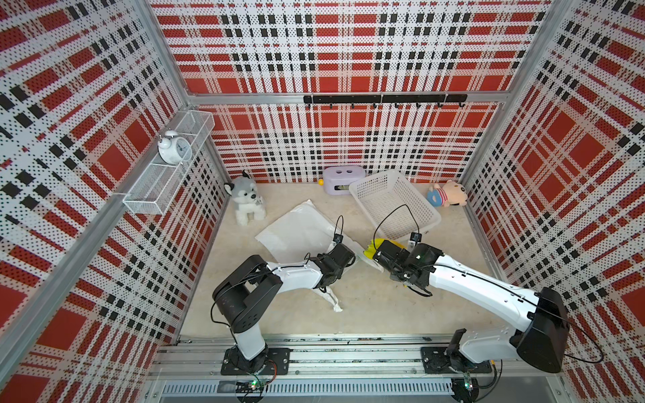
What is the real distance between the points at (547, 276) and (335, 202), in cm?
81.0
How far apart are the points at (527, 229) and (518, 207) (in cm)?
9.0
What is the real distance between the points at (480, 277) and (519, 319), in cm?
8.7
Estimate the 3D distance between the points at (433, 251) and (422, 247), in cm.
2.4
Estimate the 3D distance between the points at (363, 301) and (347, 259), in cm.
22.9
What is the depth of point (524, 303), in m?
0.428
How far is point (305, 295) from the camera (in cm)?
88.0
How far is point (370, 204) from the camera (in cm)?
114.8
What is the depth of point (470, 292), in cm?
47.4
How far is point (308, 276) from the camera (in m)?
0.602
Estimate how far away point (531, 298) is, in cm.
43.1
